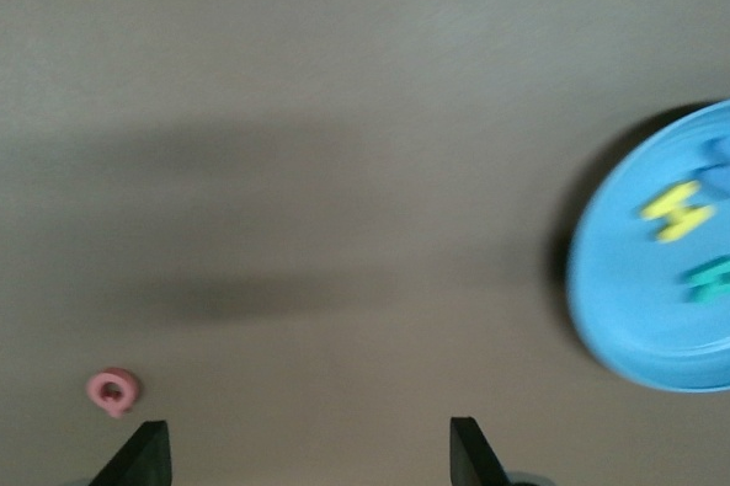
the blue plate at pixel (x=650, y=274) lateral offset relative to the gripper (meters; positive means left):
-0.223
the blue plate distance from viewpoint (meters):
0.322
the blue plate vertical displacement from gripper boresight, wrist camera (meters; positive means up):
0.025
